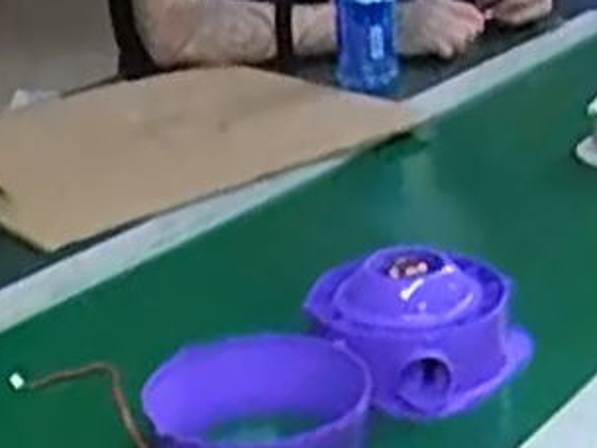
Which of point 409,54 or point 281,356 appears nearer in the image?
point 281,356

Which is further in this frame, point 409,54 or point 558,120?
point 409,54

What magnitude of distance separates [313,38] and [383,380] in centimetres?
77.3

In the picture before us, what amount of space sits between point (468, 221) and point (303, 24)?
1.063ft

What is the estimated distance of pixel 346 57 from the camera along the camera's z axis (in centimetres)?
136.1

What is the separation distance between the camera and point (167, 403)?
2.560ft

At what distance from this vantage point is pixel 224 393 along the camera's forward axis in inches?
30.42

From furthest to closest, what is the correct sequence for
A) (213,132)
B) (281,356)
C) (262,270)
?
(213,132) → (262,270) → (281,356)

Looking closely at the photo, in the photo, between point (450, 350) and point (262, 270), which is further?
point (262, 270)

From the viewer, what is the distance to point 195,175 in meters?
1.31

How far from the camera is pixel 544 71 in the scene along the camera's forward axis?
1304 millimetres

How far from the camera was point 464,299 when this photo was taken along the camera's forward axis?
805mm

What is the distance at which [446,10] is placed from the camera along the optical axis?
1.42m

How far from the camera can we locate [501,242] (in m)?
1.53

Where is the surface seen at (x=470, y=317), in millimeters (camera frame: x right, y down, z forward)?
(106, 57, 775)

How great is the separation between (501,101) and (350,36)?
18.7 cm

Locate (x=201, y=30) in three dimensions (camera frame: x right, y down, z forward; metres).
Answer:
(-0.114, -0.228, 1.471)

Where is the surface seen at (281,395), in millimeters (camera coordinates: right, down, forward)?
(-10, 104, 763)

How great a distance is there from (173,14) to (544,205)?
19.39 inches

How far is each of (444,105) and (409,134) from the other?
5.7cm

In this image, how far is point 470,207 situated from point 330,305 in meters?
0.77

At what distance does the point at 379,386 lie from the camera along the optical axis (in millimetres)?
751

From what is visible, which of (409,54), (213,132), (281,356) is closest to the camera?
(281,356)
